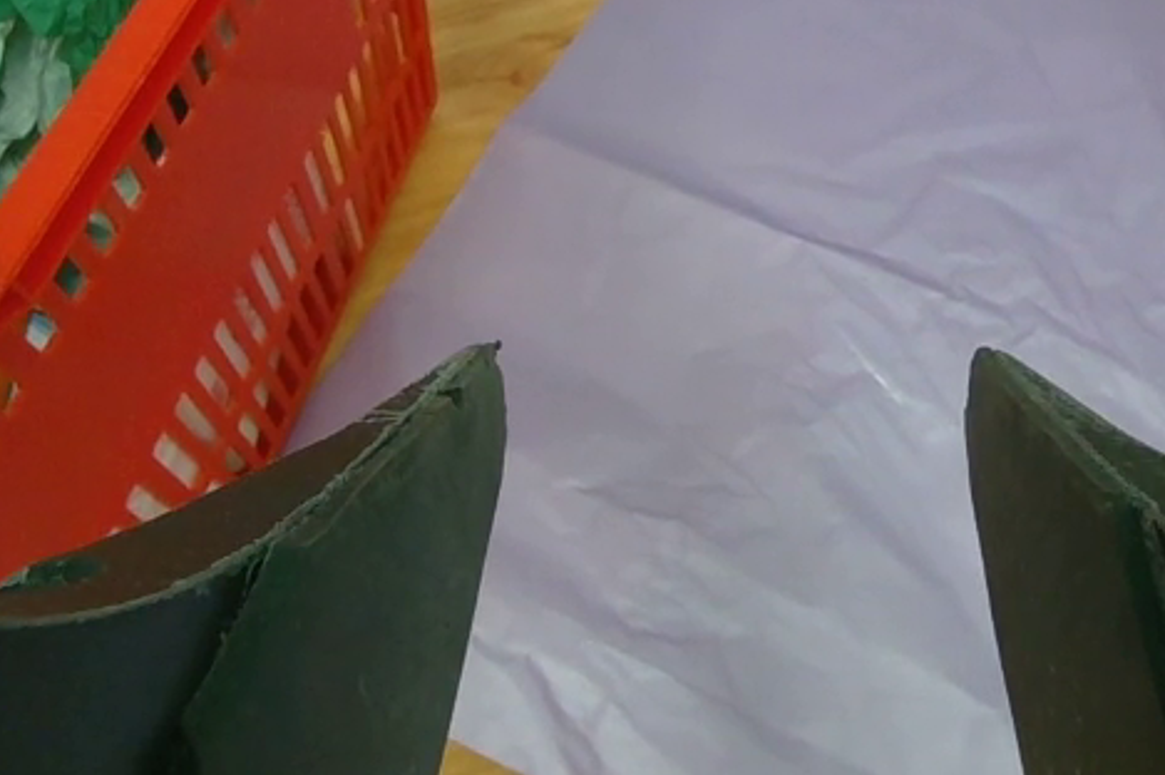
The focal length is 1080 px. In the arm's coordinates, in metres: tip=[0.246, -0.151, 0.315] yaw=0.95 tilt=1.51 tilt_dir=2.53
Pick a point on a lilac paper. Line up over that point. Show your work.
Lilac paper: at (895, 145)
Spot straight below the gripper: (733, 761)
Error right in the image ≈ 0.081 m
Error up in the image ≈ 0.296 m
Image right, in the arm's axes = (cos(yaw), sin(yaw)) = (cos(0.95), sin(0.95)) = (0.582, 0.813)
Image up, in the arm's axes = (-sin(yaw), cos(yaw)) = (-0.813, 0.582)
Move = error right × image right + error up × image up = 0.081 × (0.582, 0.813) + 0.296 × (-0.813, 0.582) = (-0.194, 0.238) m
Target = tip + move = (0.246, -0.151) + (-0.194, 0.238) = (0.052, 0.087) m
Distance to move = √((-0.194)² + 0.238²) = 0.307 m
Lined up before moving (within 0.02 m)? 0.307 ≥ 0.02, so no
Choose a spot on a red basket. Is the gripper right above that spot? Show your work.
Red basket: at (105, 346)
Spot straight below the gripper: (733, 761)
Error right in the image ≈ -0.180 m
Error up in the image ≈ 0.079 m
Image right, in the arm's axes = (cos(yaw), sin(yaw)) = (cos(0.95), sin(0.95)) = (0.582, 0.813)
Image up, in the arm's axes = (-sin(yaw), cos(yaw)) = (-0.813, 0.582)
Move = error right × image right + error up × image up = -0.180 × (0.582, 0.813) + 0.079 × (-0.813, 0.582) = (-0.169, -0.100) m
Target = tip + move = (0.246, -0.151) + (-0.169, -0.100) = (0.077, -0.251) m
Distance to move = √((-0.169)² + (-0.100)²) = 0.196 m
Lined up (within 0.02 m)? 0.196 ≥ 0.02, so no
